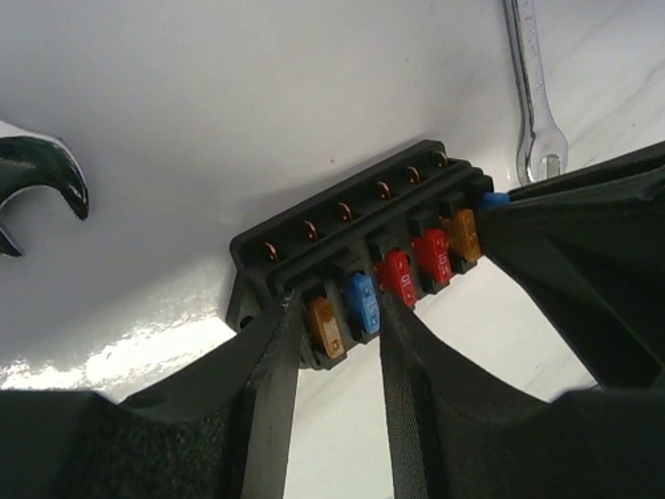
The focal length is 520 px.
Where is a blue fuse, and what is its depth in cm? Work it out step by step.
Position in the image: (361, 301)
Edge pixels: (355, 273), (368, 332)
Size in the image = √((368 − 355)² + (332 − 273)²) = 60 px
Real size ≈ 1.9 cm
Depth = focal length × real size / size in the image = 520 × 1.9 / 60 = 16.5 cm
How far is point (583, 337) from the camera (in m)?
0.157
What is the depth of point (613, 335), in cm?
15.4
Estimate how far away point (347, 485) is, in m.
0.225
